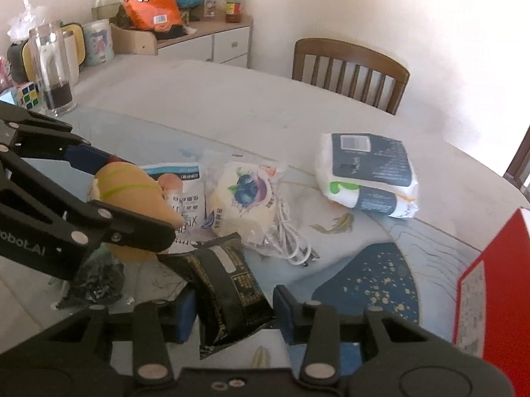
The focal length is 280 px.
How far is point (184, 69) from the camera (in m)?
0.566
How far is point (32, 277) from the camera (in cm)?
20.6
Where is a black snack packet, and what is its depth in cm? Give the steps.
Position in the image: (228, 291)
Edge pixels: (198, 245), (240, 341)
Size in pixels = √((240 - 198)² + (341 - 245)²) = 105 px
Actual size ≈ 5.4 cm
Distance from the camera = focal length · actual size / size in pixels = 280 · 5.4 / 105 = 14.4 cm
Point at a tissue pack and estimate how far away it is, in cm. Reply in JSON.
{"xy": [365, 173], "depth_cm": 27.4}
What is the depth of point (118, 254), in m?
0.153
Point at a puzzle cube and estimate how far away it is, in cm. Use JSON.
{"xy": [26, 95], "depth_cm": 42.4}
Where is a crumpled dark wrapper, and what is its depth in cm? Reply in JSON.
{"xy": [95, 279], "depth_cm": 18.7}
